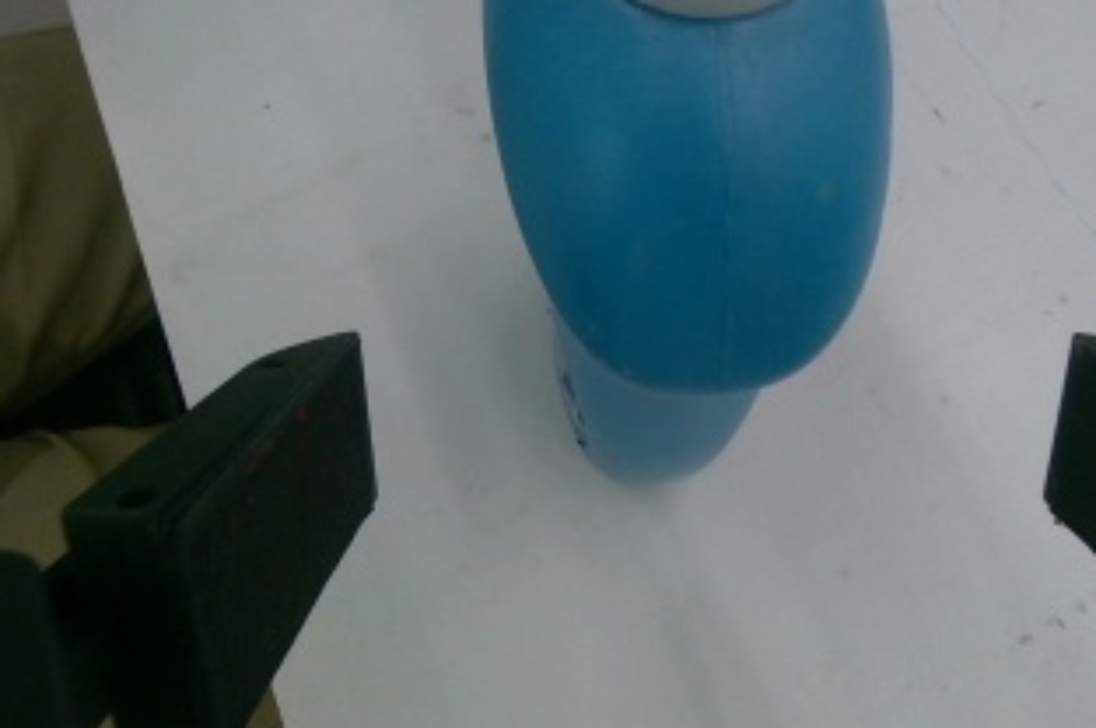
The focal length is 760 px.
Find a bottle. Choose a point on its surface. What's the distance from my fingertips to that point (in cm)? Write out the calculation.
Where the fingertips would meet: at (696, 365), depth ≈ 11.2 cm
Bottle: at (684, 40), depth ≈ 8.0 cm
Forward = object depth − fingertip depth = 8.0 − 11.2 = -3.2 cm
Right of the fingertips ≈ -0.4 cm
Down from the fingertips ≈ -3.6 cm
Straight-line distance = √(forward² + right² + down²) = √((-3.2)² + (-0.4)² + (-3.6)²) = 4.8 cm
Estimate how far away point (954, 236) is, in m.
0.265
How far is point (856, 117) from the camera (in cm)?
8.8
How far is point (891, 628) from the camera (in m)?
0.226
